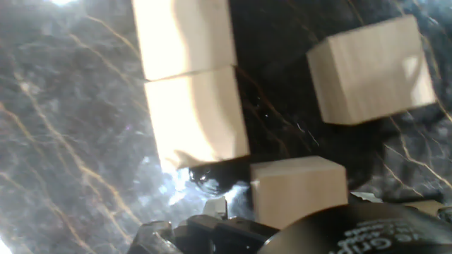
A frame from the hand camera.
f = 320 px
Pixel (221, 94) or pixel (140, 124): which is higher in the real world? pixel (221, 94)
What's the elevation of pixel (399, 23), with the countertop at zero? approximately 6 centimetres
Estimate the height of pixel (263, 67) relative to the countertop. approximately 0 centimetres
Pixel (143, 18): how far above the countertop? approximately 6 centimetres
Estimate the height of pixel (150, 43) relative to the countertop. approximately 6 centimetres
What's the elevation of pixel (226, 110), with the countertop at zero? approximately 6 centimetres
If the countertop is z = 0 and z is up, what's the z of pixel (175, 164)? approximately 6 centimetres
